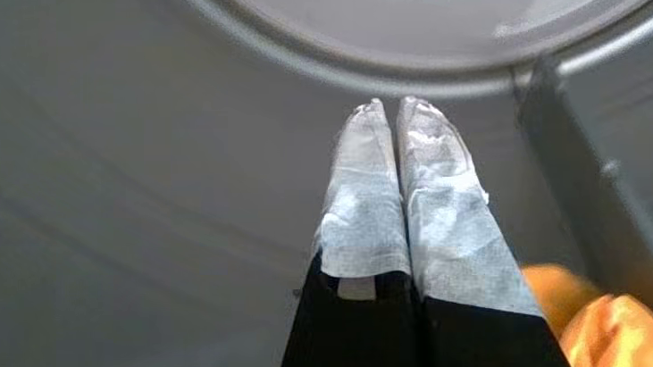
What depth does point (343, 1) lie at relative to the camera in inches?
23.05

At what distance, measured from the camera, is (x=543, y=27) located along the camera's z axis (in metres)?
0.581

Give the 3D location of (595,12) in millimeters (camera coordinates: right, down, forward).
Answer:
(271, -174, 572)

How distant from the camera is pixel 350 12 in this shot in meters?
0.589

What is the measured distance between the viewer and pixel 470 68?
0.598 m

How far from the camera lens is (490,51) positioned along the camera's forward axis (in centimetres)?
58.9

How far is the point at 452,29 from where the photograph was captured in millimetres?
593

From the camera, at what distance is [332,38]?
59.6 cm

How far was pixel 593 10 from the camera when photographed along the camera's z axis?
0.572 meters

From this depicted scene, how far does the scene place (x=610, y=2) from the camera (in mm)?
567
